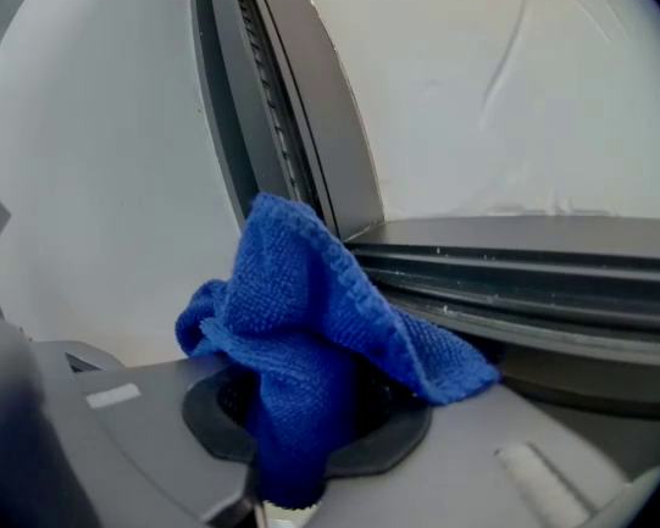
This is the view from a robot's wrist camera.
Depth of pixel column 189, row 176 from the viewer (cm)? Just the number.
12.7

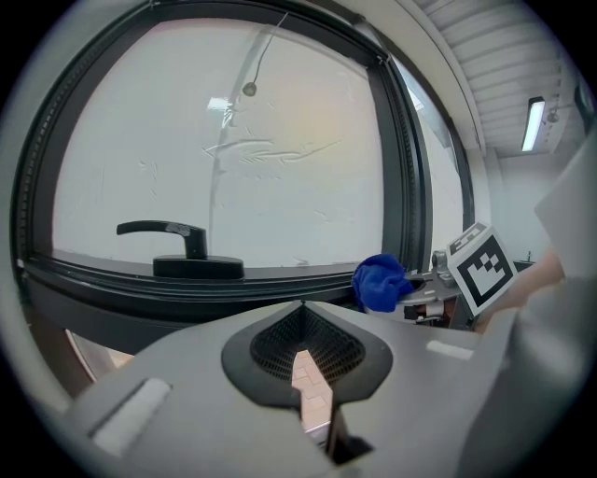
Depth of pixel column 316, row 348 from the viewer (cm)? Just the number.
8.4

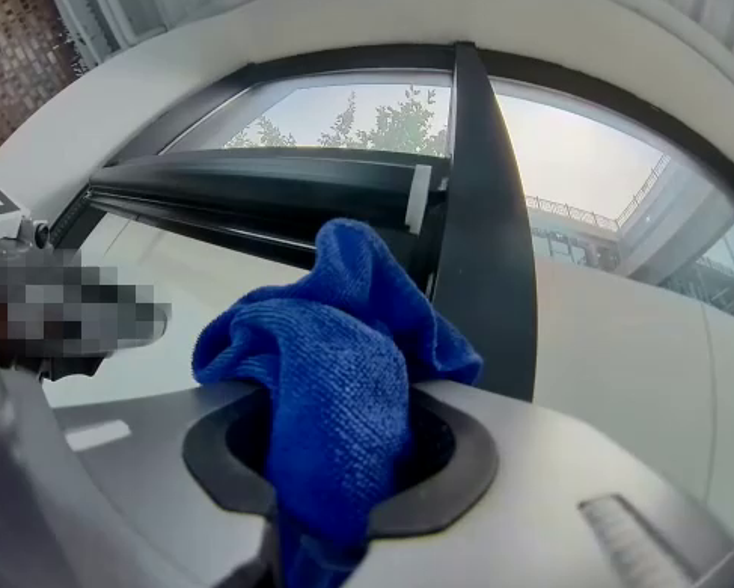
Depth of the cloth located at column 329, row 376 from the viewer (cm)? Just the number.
7.3

